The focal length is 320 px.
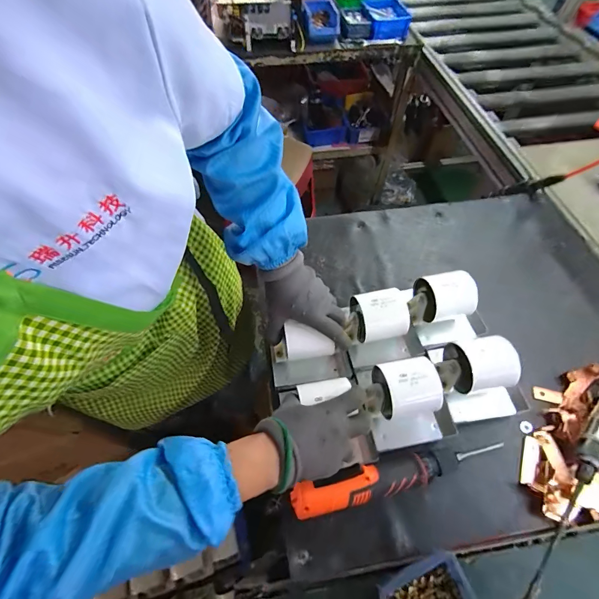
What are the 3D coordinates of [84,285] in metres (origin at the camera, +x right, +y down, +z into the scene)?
(-0.137, -0.009, 0.207)

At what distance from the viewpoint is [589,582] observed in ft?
1.323

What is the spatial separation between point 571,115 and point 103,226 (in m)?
1.331

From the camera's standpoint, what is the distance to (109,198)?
178 mm

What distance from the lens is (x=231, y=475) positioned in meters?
0.303

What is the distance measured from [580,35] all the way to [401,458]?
172.9 centimetres

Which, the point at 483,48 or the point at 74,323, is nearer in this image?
the point at 74,323

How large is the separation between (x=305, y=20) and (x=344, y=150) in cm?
52.0

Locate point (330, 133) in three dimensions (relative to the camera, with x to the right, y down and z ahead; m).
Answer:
(0.149, -0.803, 1.569)

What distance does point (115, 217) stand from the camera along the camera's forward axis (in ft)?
0.617

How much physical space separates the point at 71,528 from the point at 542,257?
826 mm

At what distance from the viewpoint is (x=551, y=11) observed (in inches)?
53.24

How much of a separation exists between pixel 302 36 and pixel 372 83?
0.652 metres

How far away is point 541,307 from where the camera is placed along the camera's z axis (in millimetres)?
602

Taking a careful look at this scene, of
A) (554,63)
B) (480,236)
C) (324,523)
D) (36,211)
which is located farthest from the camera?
(554,63)

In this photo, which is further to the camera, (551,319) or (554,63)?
(554,63)

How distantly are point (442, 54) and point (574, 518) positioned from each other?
1527 mm

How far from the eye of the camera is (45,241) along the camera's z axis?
170 millimetres

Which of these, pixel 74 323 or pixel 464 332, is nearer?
pixel 74 323

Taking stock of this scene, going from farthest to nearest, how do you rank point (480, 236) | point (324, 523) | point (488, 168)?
point (488, 168), point (480, 236), point (324, 523)

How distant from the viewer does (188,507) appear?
0.274 m

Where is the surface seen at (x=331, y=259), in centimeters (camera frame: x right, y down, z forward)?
(6.7, -8.2, 66.6)

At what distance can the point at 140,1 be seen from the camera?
0.142 m
